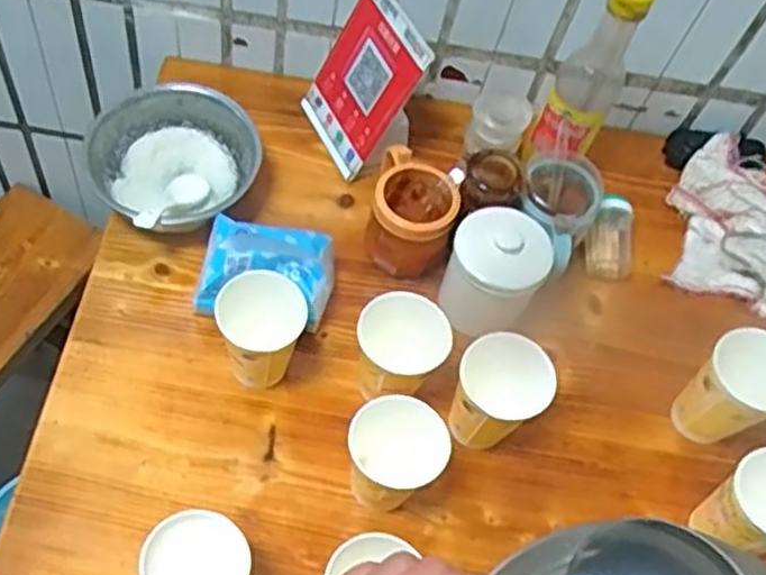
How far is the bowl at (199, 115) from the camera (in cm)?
85.8
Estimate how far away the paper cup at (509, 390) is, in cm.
70.8
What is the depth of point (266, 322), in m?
0.70
